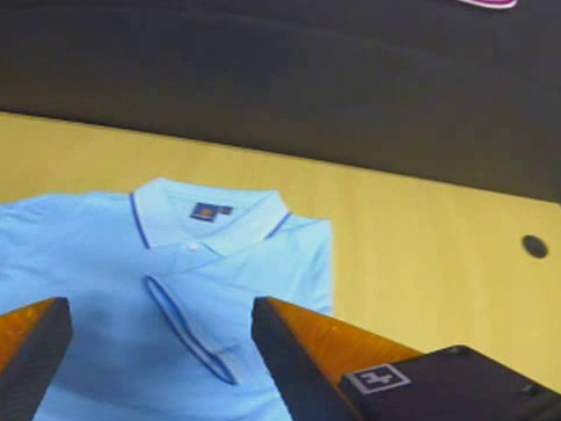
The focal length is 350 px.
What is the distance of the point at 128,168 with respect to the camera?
429 mm

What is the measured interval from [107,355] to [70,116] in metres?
0.45

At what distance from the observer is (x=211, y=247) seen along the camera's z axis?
0.37 meters

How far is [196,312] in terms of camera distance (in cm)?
30.6

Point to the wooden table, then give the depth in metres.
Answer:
[437, 256], 0.441 metres

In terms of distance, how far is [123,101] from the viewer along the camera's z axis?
1.465 ft

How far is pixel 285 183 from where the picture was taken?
1.609ft

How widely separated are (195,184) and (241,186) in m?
0.06

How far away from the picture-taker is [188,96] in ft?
1.42

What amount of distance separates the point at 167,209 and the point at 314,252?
0.18 m

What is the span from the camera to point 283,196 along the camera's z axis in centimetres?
46.7

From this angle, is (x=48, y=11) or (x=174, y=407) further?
(x=48, y=11)

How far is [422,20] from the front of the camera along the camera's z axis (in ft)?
0.96

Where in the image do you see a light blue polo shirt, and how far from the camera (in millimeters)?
(137, 278), 315 millimeters

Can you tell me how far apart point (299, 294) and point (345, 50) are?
0.972ft

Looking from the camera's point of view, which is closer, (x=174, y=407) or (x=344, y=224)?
(x=174, y=407)

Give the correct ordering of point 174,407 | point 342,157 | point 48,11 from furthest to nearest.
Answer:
point 342,157
point 48,11
point 174,407

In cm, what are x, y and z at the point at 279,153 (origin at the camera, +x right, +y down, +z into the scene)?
(0.1, -9.6, 52.7)

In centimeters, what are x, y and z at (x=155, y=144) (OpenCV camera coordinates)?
(-17.8, -10.9, 47.7)
